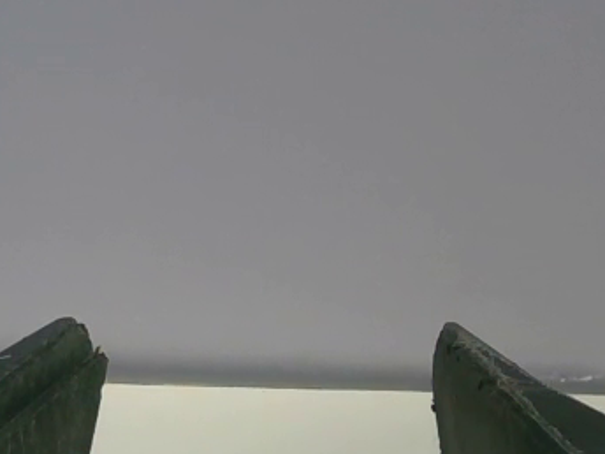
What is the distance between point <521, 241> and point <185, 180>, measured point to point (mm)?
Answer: Looks like 249 mm.
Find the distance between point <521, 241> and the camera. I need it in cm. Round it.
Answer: Point <521, 241> sits about 56 cm away.
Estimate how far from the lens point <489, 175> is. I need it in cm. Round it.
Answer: The depth is 52 cm.
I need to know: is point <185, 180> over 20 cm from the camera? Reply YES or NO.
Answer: YES.
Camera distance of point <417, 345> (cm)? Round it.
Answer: Somewhere near 63 cm.
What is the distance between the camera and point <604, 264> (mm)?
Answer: 586 mm, roughly.
